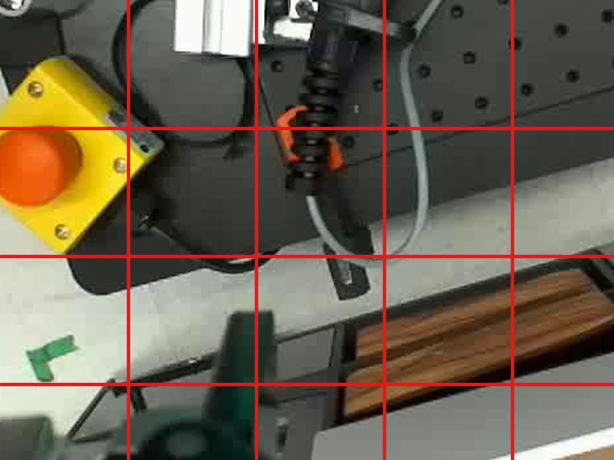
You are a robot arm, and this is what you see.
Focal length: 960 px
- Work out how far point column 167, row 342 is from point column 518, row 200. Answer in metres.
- 0.54 m
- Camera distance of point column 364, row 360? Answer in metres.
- 1.18 m
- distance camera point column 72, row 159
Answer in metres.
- 0.58 m
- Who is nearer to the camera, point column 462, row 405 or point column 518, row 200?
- Point column 462, row 405
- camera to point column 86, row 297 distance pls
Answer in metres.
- 1.41 m
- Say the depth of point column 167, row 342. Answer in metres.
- 1.41 m
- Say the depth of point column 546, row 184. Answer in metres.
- 1.32 m
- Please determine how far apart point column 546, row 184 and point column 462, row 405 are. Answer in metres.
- 0.50 m
